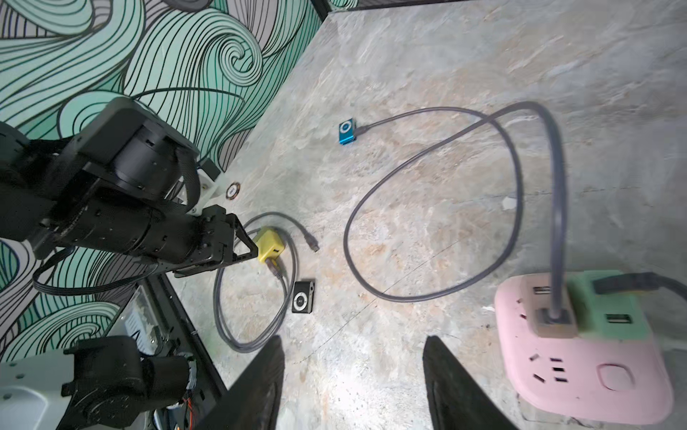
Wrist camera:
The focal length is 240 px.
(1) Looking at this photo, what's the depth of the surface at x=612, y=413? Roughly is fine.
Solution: 172 millimetres
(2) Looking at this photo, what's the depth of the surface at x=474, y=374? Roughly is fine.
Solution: 235 millimetres
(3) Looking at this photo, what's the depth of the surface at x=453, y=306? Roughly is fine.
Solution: 263 millimetres
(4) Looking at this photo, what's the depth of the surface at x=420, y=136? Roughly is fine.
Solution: 364 millimetres
